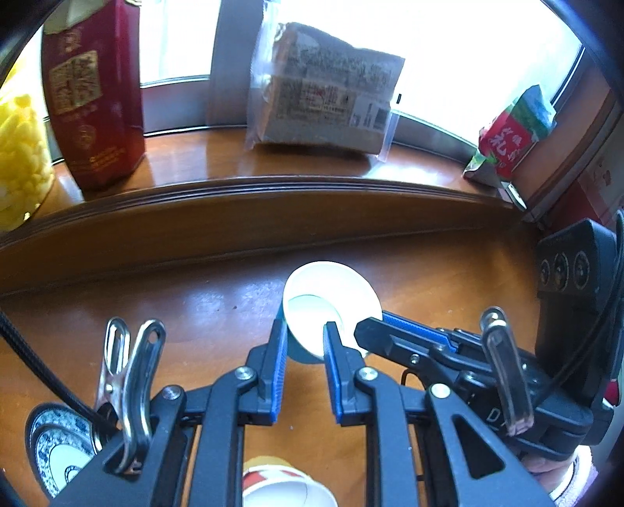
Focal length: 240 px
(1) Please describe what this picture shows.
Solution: Two dark gripper jaws with blue edges reach toward a paper cup on a brown wooden surface, with several packages standing on a ledge by a bright window.
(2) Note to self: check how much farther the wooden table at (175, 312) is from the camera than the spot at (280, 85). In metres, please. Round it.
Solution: 0.05 m.
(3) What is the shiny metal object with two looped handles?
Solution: A metal clip
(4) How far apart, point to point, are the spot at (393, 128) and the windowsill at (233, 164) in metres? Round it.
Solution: 0.17 m.
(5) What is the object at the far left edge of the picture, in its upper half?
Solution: It is a clear container filled with yellow pieces.
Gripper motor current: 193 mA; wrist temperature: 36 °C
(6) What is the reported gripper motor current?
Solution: 193 mA
